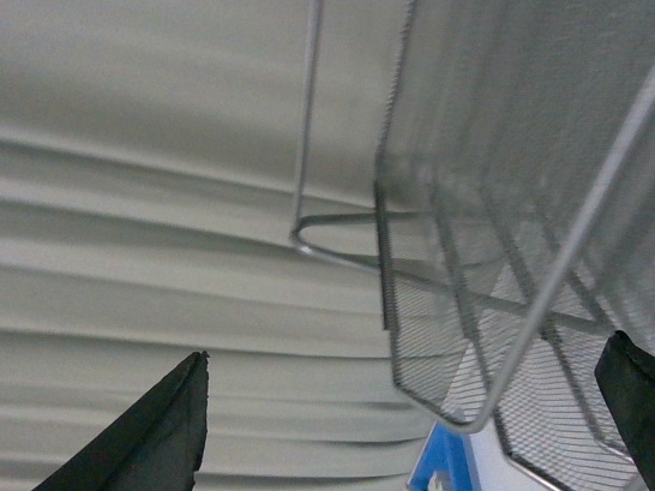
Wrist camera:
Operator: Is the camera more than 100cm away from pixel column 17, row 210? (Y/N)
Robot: N
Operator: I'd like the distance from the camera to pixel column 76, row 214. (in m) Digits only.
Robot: 0.514
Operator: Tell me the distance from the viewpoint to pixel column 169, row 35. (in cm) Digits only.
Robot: 43.7
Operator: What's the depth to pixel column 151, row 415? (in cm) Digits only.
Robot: 7.9
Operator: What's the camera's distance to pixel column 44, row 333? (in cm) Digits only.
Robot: 59.5
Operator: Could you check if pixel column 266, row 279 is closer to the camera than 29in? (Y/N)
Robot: Y
